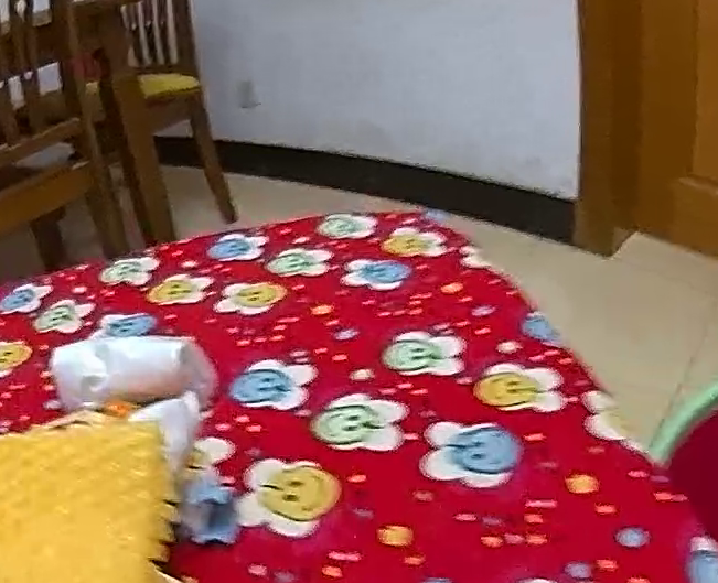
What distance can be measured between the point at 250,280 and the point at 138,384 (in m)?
0.134

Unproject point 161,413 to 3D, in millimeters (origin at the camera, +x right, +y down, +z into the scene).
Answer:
(-62, 38, 207)

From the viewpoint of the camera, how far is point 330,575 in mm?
205

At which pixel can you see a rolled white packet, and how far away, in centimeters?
[129, 369], 27.6 centimeters

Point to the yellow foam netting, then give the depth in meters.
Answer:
(19, 579), 0.131 meters

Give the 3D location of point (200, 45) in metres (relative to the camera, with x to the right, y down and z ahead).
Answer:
(-0.496, -0.868, 2.217)

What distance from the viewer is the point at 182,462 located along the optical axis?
0.204 m

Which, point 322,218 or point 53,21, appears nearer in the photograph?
point 322,218

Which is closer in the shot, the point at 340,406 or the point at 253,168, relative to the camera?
the point at 340,406

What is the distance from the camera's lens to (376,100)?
1.927m

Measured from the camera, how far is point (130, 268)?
1.388 feet

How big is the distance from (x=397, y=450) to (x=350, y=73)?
5.970ft

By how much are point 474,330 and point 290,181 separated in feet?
6.459

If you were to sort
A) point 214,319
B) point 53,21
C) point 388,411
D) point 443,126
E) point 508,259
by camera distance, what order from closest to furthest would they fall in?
point 388,411 → point 214,319 → point 53,21 → point 508,259 → point 443,126

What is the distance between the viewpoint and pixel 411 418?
27.6cm

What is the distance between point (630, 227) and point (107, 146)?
135.1 cm

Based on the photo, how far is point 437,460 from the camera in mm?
253

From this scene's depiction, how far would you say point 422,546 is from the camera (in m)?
0.215

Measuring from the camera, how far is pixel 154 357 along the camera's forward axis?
27.2cm
